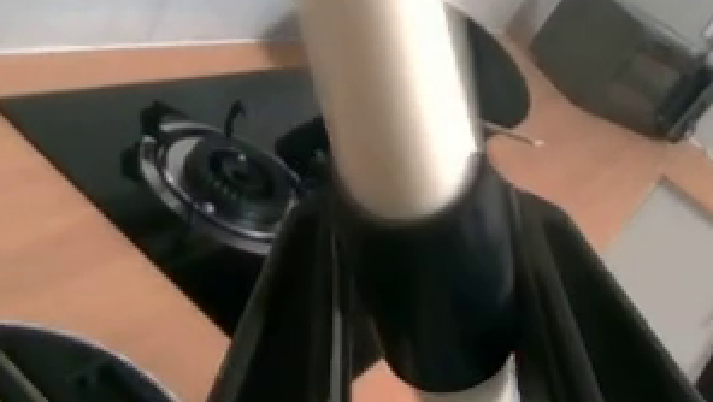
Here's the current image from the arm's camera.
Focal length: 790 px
Q: What depth would a depth sensor at the camera report for point [598, 10]?
A. 1.09 meters B. 1.66 meters
A: B. 1.66 meters
Q: Is the gap between the camera and point [574, 90] smaller than 4 meters?
A. No B. Yes
A: B. Yes
Q: Estimate the camera's range to point [6, 386].
A. 0.18 meters B. 0.29 meters
A: B. 0.29 meters
